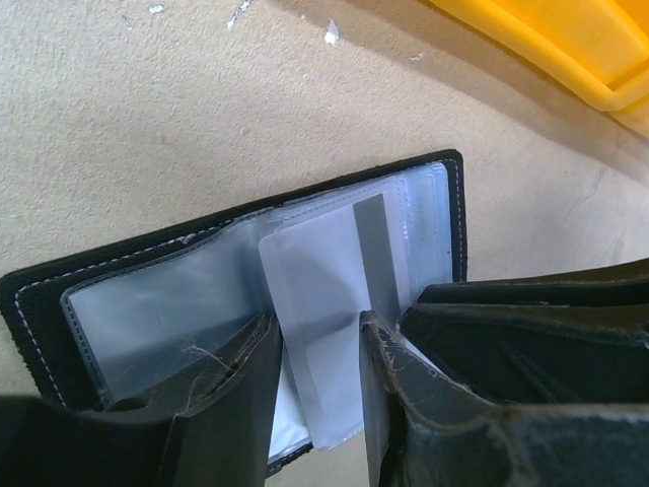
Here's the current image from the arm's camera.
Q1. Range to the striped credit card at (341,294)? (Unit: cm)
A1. I'd say 15.2 centimeters.

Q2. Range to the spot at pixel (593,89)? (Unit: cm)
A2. I'd say 16.4 centimeters.

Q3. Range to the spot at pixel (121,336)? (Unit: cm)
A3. I'd say 12.4 centimeters.

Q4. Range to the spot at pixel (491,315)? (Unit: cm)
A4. I'd say 13.5 centimeters.

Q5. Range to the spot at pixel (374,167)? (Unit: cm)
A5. I'd say 16.1 centimeters.

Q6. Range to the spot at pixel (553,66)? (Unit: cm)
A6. I'd say 15.3 centimeters.

